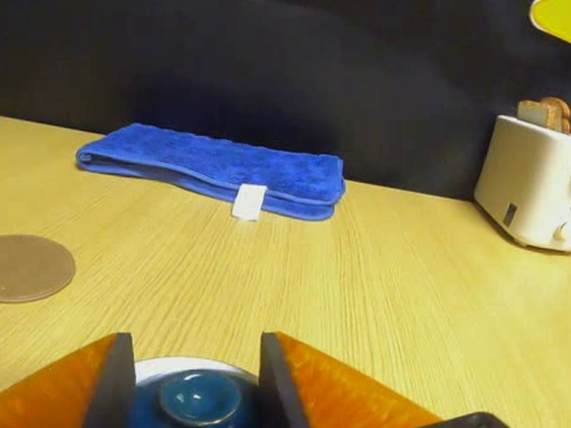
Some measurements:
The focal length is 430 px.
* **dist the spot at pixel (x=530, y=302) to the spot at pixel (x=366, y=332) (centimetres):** 20.9
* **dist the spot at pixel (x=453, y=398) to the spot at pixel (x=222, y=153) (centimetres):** 51.9
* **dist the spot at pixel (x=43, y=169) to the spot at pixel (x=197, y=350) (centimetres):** 40.6
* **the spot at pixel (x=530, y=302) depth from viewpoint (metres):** 0.374
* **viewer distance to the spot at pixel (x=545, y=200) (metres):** 0.485
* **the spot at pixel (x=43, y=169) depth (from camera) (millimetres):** 495
